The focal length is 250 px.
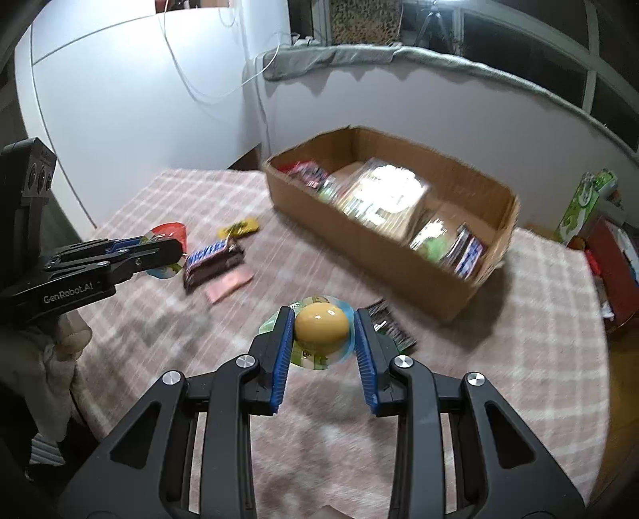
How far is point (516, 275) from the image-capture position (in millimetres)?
206

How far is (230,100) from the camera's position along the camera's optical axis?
1.959 ft

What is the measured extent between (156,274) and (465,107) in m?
0.71

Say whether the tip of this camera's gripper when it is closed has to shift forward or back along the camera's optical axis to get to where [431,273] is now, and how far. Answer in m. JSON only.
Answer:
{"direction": "forward", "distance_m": 0.030}

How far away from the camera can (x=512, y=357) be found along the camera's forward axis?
0.494 feet

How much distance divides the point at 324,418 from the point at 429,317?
0.12 m

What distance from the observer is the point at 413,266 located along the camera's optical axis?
0.17m

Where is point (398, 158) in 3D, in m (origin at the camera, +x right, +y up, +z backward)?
(0.108, 0.130, -0.312)

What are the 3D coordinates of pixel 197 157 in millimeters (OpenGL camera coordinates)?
(-330, 254, -571)

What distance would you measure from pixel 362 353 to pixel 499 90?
70.1 centimetres

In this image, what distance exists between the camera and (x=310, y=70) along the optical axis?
1.849 ft

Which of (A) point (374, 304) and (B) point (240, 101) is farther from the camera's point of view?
(B) point (240, 101)

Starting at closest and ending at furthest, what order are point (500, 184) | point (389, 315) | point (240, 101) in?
point (389, 315), point (500, 184), point (240, 101)

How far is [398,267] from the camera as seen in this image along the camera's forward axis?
185 mm

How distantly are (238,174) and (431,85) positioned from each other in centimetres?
52.6

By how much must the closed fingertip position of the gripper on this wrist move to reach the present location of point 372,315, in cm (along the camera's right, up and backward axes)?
(4.0, -1.5, -6.2)

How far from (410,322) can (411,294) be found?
0.02m

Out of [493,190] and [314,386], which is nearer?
[314,386]

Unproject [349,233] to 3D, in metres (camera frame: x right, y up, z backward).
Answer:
(0.025, 0.016, -0.208)

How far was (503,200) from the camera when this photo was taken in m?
0.22

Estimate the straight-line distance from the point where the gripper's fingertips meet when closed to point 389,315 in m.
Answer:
0.08

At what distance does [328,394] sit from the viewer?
15.6 centimetres

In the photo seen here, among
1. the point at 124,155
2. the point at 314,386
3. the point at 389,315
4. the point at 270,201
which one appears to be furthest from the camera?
the point at 124,155

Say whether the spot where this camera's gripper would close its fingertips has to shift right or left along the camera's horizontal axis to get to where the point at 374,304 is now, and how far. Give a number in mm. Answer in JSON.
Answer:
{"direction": "right", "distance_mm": 45}

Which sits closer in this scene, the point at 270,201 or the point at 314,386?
the point at 314,386

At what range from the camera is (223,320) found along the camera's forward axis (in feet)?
0.67

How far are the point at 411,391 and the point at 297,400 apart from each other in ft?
0.40
